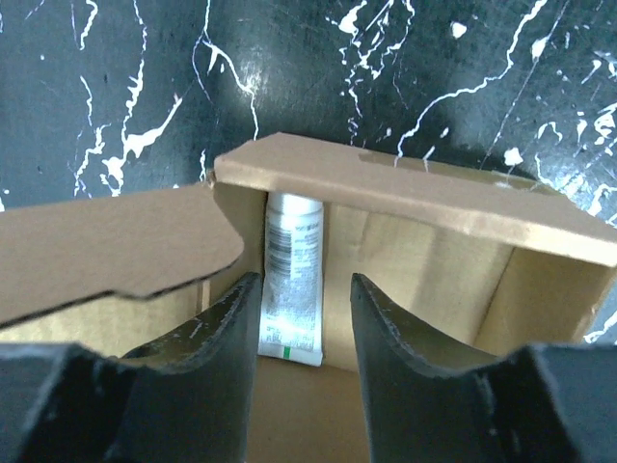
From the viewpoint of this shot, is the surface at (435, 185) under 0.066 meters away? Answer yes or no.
No

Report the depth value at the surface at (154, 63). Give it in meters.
0.148 meters

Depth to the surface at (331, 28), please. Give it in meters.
0.133 meters

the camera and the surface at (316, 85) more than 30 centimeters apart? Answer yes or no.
No

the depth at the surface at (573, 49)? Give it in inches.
4.8 inches

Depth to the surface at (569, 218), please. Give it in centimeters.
10.4 centimeters

